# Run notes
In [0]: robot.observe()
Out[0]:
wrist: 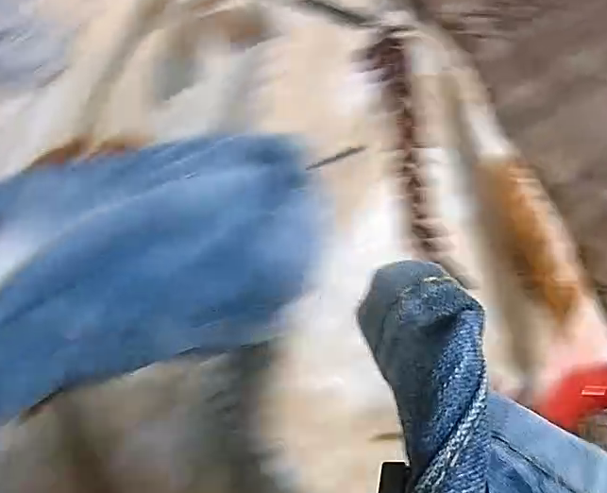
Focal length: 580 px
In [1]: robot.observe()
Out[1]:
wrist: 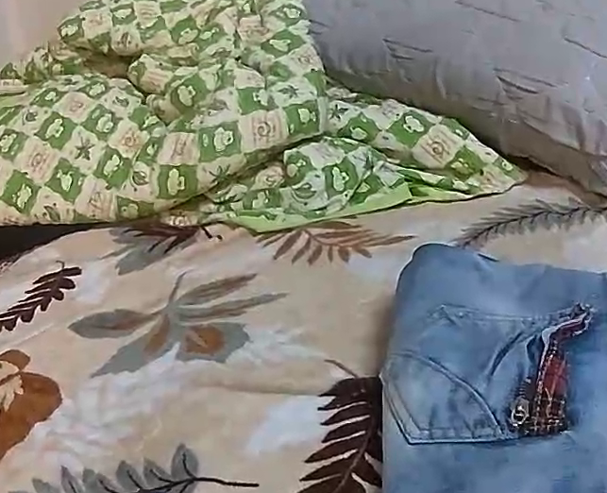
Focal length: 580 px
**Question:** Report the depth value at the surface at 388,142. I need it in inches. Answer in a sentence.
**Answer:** It's 25.3 in away.

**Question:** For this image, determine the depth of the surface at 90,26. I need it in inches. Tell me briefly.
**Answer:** Maybe 27.3 in.

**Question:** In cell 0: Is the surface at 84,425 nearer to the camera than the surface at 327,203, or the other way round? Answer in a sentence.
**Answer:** I'd say the surface at 84,425.

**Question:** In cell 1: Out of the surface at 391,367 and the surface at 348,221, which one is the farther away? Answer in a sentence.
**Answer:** The surface at 348,221 is more distant.

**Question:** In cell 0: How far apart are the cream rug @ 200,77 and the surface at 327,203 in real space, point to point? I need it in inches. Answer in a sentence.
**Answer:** My estimate is 4.0 in.

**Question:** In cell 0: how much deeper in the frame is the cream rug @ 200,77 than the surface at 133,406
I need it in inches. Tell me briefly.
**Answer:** Around 3.7 in, I think.

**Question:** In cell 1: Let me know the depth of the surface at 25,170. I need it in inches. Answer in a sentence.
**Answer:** I'd say 23.4 in.

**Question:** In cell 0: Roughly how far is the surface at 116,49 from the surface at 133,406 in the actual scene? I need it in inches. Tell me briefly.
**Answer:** Around 7.5 in.

